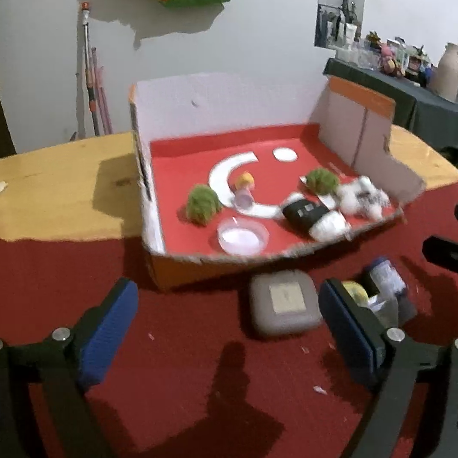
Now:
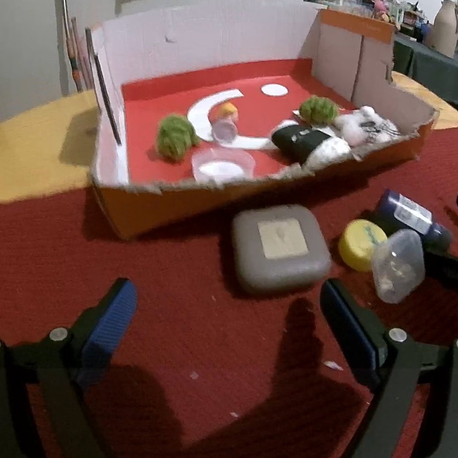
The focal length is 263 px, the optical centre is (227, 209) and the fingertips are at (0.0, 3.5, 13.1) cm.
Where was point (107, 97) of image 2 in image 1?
[143, 161]
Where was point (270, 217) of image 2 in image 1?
[278, 281]
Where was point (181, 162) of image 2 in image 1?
[206, 225]
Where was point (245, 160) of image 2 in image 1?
[260, 230]
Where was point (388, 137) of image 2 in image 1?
[380, 208]
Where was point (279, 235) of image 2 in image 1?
[285, 296]
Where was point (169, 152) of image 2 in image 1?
[198, 217]
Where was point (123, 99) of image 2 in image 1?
[151, 156]
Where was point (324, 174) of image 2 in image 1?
[322, 251]
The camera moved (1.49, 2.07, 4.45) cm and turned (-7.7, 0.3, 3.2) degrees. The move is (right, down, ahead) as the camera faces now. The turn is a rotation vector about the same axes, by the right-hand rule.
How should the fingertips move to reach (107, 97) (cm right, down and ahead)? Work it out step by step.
In image 1: (143, 161)
Lens distortion: too large to triangulate
Depth by eye ≈ 19.1 cm
Right of the camera ≈ -10.1 cm
Down from the camera ≈ -9.4 cm
From the fingertips = (right, down, depth) − fingertips = (-10.1, -9.4, 19.1) − (0.0, 3.5, 13.1) = (-10.1, -12.9, 6.0) cm
Is that point where the fingertips would close? no
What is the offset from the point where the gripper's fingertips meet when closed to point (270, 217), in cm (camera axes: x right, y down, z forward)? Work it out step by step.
In image 1: (278, 281)
Lens distortion: too large to triangulate
Depth by eye ≈ 14.1 cm
Right of the camera = (x − centre x) × depth / focal length = (270 − 227) × 14.1 / 263 = 2.3 cm
Down from the camera = (y − centre y) × depth / focal length = (217 − 209) × 14.1 / 263 = 0.4 cm
From the fingertips = (right, down, depth) − fingertips = (2.3, 0.4, 14.1) − (0.0, 3.5, 13.1) = (2.3, -3.1, 1.0) cm
Is that point where the fingertips would close? no
